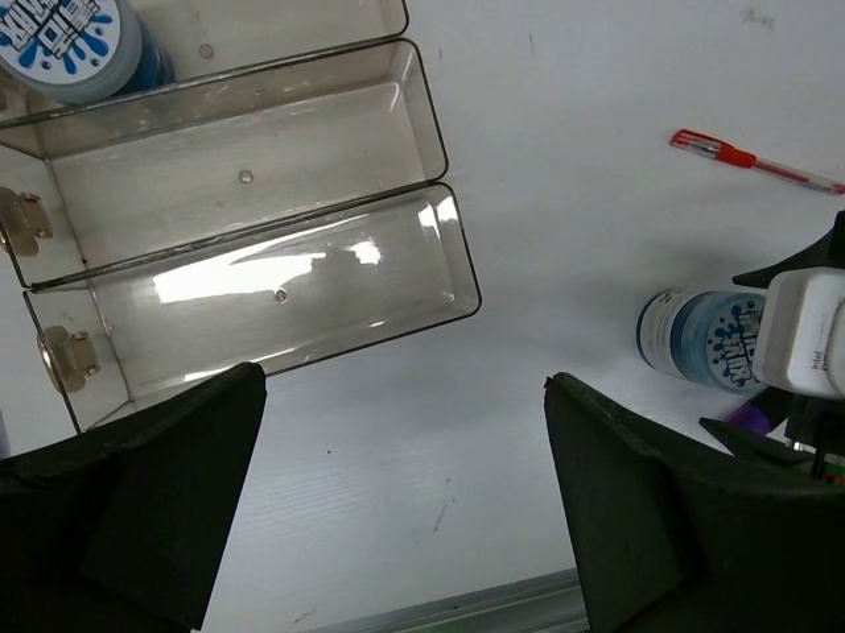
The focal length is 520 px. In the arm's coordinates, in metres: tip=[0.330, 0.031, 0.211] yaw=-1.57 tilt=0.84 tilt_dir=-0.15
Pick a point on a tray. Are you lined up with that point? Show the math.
Tray: pixel (283, 297)
Where the gripper would land if it went straight down: (366, 331)
Error right in the image ~ -0.054 m
Error up in the image ~ 0.022 m
Image right, in the arm's axes = (cos(yaw), sin(yaw)) = (cos(-1.57), sin(-1.57)) = (0.001, -1.000)
Image up, in the arm's axes = (-sin(yaw), cos(yaw)) = (1.000, 0.001)
Move = error right * image right + error up * image up = -0.054 * (0.001, -1.000) + 0.022 * (1.000, 0.001) = (0.022, 0.054) m
Goal = tip + move = (0.330, 0.031) + (0.022, 0.054) = (0.352, 0.085) m
Distance to move = sqrt(0.022**2 + 0.054**2) = 0.058 m
Lined up (within 0.02 m)? 0.058 >= 0.02, so no
